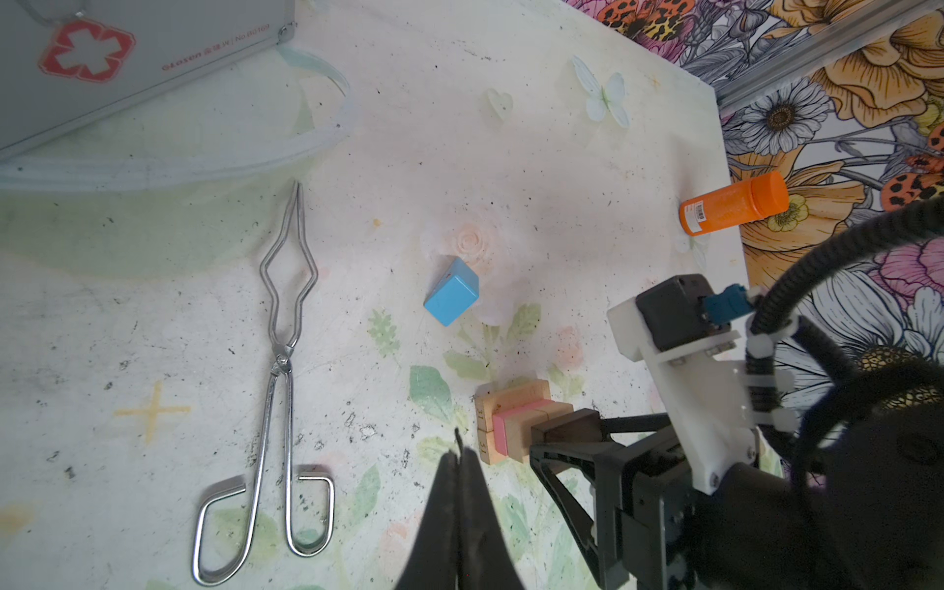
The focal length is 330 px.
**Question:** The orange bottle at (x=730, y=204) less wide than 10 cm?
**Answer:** yes

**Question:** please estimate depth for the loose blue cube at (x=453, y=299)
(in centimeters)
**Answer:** 27 cm

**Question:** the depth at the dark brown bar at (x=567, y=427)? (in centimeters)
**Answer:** 24 cm

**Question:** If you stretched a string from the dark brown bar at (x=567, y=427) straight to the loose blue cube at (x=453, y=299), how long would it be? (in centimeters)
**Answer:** 12 cm

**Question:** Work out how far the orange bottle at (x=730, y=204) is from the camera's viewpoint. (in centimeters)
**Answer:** 44 cm

